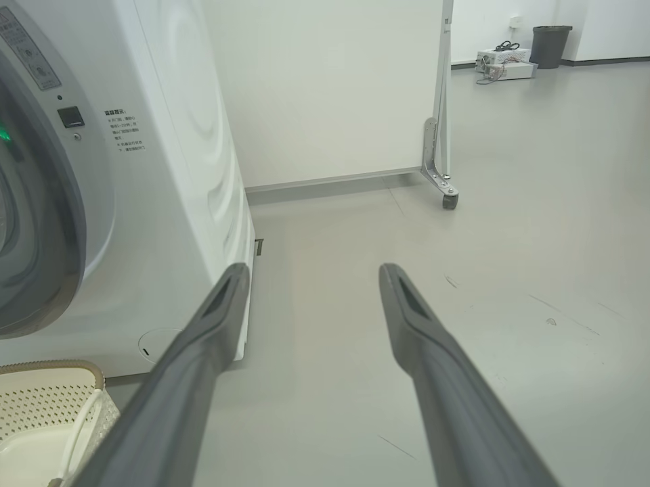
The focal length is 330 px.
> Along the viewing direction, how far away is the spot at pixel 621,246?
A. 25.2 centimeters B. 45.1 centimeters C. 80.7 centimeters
C
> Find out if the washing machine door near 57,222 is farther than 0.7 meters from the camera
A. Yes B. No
B
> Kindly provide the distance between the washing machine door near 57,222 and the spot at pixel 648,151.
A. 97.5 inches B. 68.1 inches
B
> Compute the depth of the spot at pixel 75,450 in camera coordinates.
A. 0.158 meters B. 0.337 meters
B
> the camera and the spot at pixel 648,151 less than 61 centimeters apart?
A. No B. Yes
A
